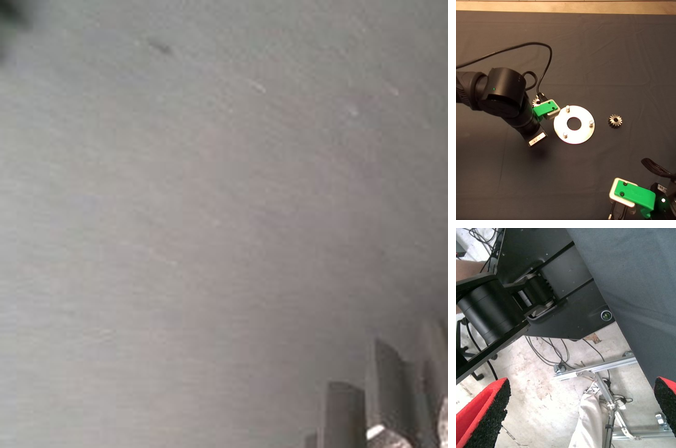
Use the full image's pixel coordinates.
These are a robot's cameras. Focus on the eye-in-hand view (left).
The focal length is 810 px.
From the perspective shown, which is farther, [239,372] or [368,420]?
[239,372]

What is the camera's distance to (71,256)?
0.515 feet

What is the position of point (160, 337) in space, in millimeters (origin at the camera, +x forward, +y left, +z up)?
(157, 11, -21)

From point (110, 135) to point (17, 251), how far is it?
0.029 meters

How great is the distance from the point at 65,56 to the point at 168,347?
5.5cm

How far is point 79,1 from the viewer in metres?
0.147

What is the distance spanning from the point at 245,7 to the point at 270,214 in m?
0.035

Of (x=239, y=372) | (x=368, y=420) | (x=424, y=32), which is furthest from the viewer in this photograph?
(x=239, y=372)

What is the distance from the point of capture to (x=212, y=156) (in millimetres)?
147

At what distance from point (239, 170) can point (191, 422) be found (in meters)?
0.050

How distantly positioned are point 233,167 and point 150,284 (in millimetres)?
27

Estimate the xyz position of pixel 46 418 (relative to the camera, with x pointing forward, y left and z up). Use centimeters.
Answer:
(16.6, 3.4, -3.8)

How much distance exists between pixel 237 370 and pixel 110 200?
0.127 ft

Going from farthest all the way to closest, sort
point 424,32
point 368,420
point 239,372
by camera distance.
point 239,372
point 424,32
point 368,420

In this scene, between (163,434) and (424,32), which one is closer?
(424,32)

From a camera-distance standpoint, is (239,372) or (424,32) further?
(239,372)

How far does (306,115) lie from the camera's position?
0.142 meters

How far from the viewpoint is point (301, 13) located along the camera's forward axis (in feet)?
0.454

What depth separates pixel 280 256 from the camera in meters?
0.148

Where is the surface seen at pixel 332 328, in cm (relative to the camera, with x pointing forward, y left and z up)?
(14.9, -2.0, -1.9)

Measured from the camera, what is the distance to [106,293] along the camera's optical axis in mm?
157

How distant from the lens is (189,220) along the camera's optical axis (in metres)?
0.150

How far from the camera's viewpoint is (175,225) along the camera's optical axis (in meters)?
0.151
